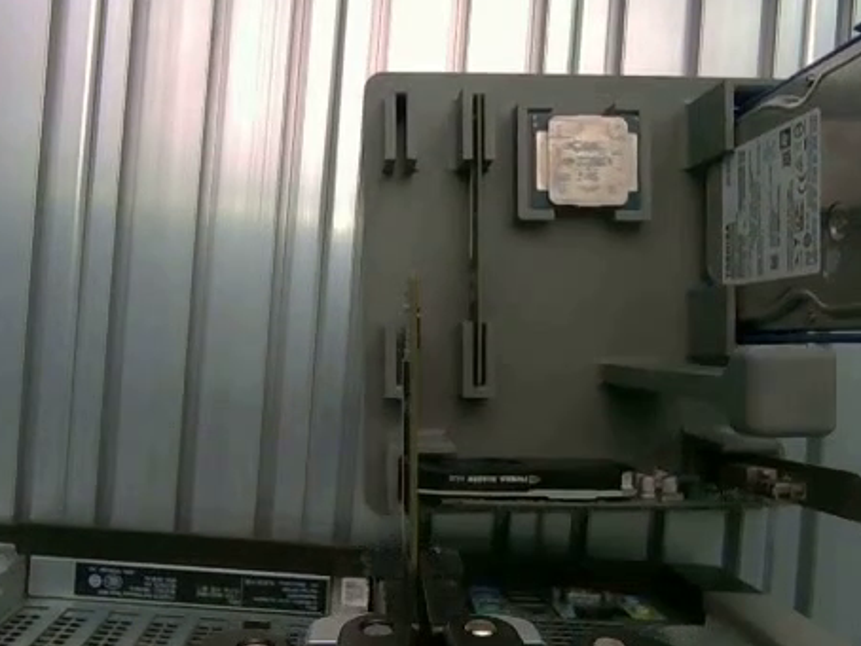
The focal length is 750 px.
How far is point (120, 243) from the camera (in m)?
0.366
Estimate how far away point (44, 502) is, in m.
0.363
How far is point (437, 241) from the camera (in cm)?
36.3
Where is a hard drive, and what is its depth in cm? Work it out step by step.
Location: (850, 163)
Edges: (835, 53), (853, 329)
Span in pixels = sqrt((853 - 835)^2 + (329 - 53)^2) = 277 px
Actual span: about 10.2 cm
Depth = focal length * actual span / span in pixels = 750 * 10.2 / 277 = 27.6 cm
